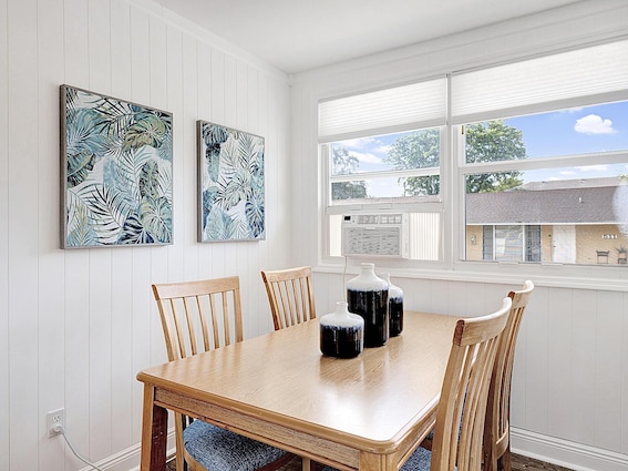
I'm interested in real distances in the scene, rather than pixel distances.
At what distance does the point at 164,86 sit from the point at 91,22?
0.47 meters

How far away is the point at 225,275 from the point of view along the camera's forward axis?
9.41ft

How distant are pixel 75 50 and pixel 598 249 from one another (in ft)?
9.54

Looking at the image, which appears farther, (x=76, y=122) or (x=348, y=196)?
(x=348, y=196)

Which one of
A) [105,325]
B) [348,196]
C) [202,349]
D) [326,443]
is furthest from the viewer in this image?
[348,196]

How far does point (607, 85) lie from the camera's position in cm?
231

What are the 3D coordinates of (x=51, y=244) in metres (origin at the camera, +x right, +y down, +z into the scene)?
(-1.20, 0.04, 1.92)

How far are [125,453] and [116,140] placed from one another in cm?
164

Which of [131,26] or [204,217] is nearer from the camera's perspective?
[131,26]

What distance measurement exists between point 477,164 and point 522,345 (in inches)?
44.7

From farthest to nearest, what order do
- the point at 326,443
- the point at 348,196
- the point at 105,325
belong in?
the point at 348,196 > the point at 105,325 > the point at 326,443

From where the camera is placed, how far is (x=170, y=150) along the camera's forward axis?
244 cm

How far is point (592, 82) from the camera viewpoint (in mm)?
2354

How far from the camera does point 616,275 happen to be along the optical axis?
2.30 metres

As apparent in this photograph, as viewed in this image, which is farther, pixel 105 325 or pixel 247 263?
pixel 247 263

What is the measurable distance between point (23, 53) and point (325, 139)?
2033 mm

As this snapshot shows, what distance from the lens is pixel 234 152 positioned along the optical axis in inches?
114

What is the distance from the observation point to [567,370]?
7.73 feet

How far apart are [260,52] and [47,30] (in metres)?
1.45

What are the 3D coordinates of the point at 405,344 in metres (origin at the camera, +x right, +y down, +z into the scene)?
(0.41, 0.48, 1.87)

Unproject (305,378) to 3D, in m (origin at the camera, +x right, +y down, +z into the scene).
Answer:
(-0.03, 0.48, 1.42)

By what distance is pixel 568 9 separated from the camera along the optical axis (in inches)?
93.9

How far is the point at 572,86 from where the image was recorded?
7.89 feet
